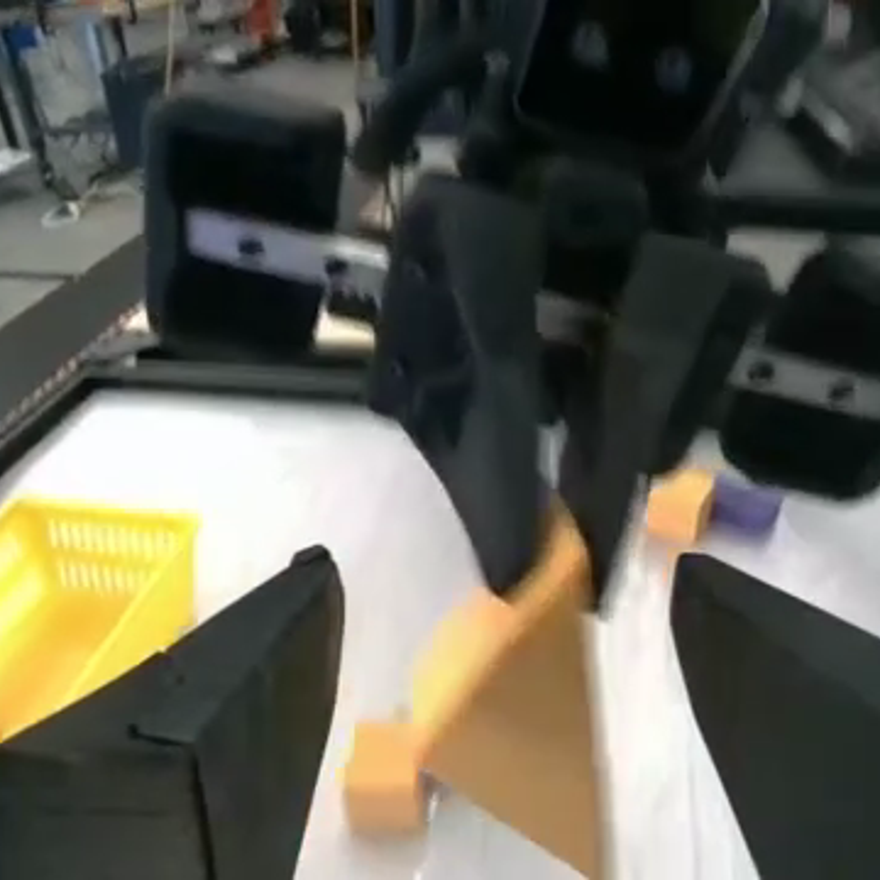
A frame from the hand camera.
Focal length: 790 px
In the direction the gripper is pointing, how far off is the purple block?
A. 496mm B. 321mm C. 208mm
B
Need to know: does aligning with the purple block require a leftward move of the jaws?
A. No B. Yes
A
